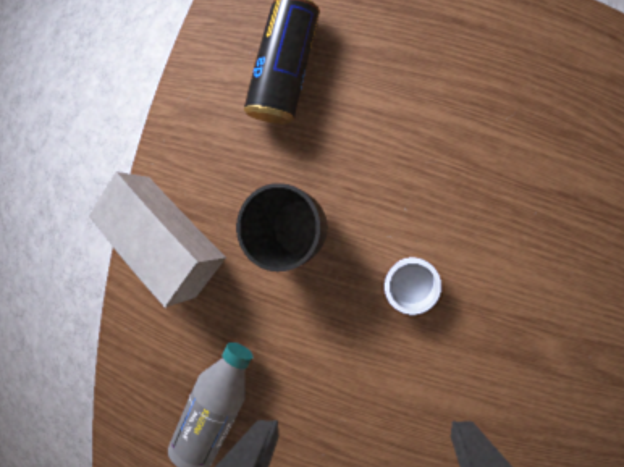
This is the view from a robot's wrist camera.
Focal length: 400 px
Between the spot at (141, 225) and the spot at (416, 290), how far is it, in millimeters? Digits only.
287
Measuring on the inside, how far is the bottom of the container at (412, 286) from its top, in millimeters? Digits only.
25
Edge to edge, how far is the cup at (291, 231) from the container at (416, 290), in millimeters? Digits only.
67
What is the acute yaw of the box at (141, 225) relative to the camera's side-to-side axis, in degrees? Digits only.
41
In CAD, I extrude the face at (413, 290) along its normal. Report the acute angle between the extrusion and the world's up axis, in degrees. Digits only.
0
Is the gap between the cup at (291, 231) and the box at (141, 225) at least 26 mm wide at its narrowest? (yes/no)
Yes.
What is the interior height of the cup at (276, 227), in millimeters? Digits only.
73
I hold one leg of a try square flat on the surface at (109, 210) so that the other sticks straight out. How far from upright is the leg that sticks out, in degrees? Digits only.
0
